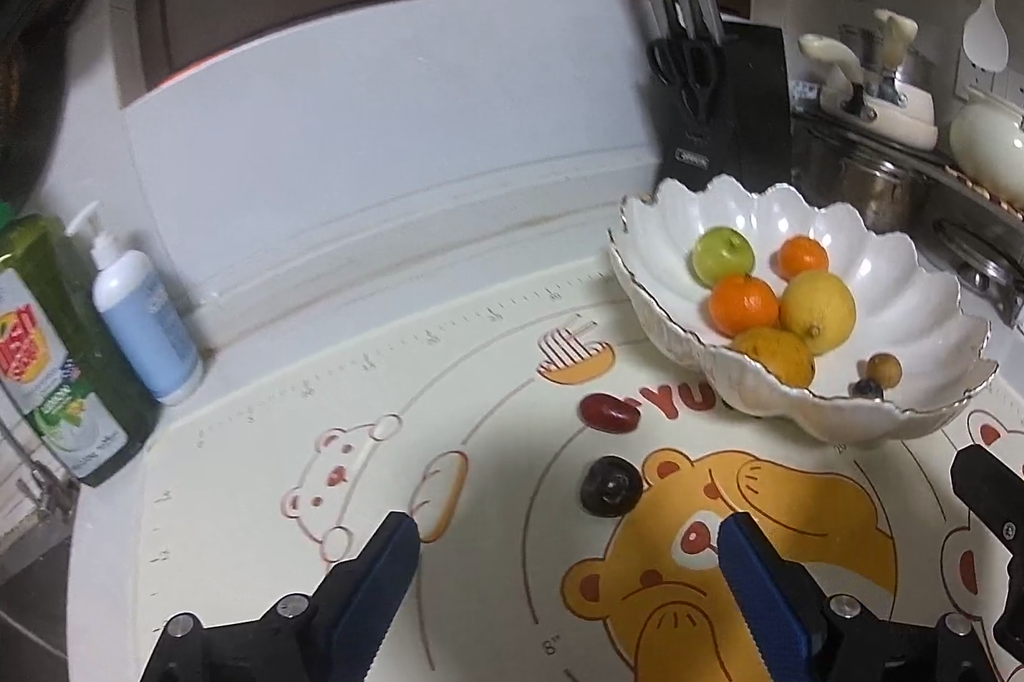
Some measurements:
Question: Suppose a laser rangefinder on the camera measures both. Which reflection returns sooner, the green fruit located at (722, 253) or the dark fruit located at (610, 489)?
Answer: the dark fruit

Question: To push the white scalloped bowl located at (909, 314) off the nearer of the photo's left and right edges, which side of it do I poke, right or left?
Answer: left

